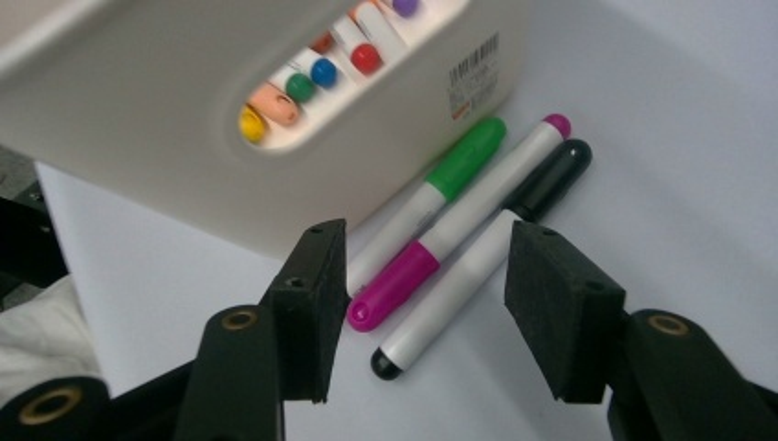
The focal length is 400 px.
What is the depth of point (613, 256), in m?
0.170
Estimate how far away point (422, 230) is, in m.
0.193
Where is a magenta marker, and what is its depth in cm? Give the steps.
Location: (410, 271)
Edge pixels: (353, 326), (563, 116)
Apparent span = sqrt((563 - 353)**2 + (326 - 116)**2) = 297 px
Actual span ~ 13.6 cm
Distance from the camera = focal length * actual span / apparent span = 400 * 13.6 / 297 = 18.3 cm
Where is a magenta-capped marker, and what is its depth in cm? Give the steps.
Location: (389, 289)
Edge pixels: (353, 326), (427, 252)
Apparent span = sqrt((427 - 353)**2 + (326 - 252)**2) = 105 px
Actual span ~ 4.6 cm
Distance from the camera = focal length * actual span / apparent span = 400 * 4.6 / 105 = 17.5 cm
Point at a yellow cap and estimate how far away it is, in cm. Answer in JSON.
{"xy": [252, 124], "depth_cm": 22.2}
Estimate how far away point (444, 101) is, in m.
0.158
